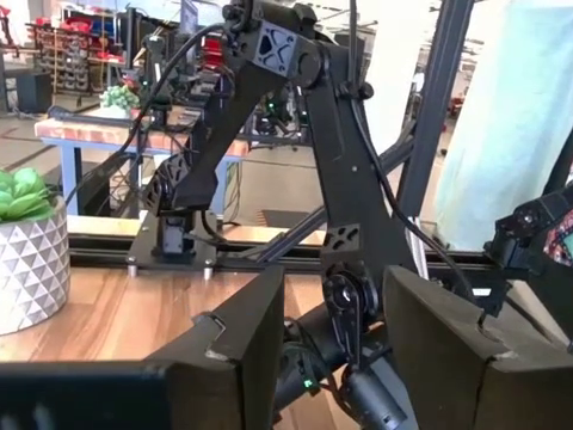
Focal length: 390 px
**Give me the depth of the spot at pixel (73, 357). Tell me briefly.**
408 mm or so.

**Give me the depth of the spot at pixel (482, 78). Tell me briefly.**
2545 mm or so.

**Give me the depth of the spot at pixel (427, 286). Tell me briefly.**
91 mm or so.

**Give me the depth of the spot at pixel (511, 152). Tell me briefly.**
2467 mm or so.

**Give me the depth of the spot at pixel (305, 228). Tell me briefly.**
606 mm or so.

**Give me the depth of the spot at pixel (45, 63). Tell me briefly.**
5089 mm or so.

**Estimate the distance that separates the spot at pixel (394, 400) and the spot at pixel (73, 357). Tell me briefly.**
~325 mm

**Say the depth of the spot at pixel (394, 400). Tell me briefly.**
Approximately 291 mm.

